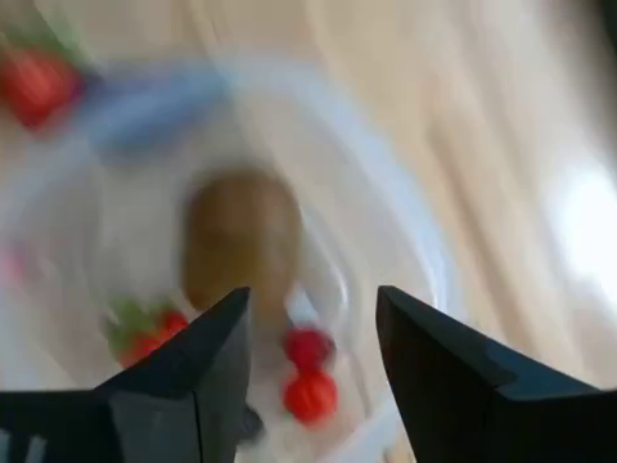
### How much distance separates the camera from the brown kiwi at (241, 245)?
The depth is 182 millimetres.

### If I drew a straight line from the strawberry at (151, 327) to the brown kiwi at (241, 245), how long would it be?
~59 millimetres

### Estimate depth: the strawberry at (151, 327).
190 millimetres.

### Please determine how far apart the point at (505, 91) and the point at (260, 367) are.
Straight line: 215 millimetres.

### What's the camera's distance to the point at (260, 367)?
Roughly 202 millimetres from the viewpoint.

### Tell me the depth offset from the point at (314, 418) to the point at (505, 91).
The point at (505, 91) is 67 millimetres farther back.

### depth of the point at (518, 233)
It's about 250 millimetres away.

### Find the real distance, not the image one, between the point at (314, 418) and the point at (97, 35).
approx 213 millimetres

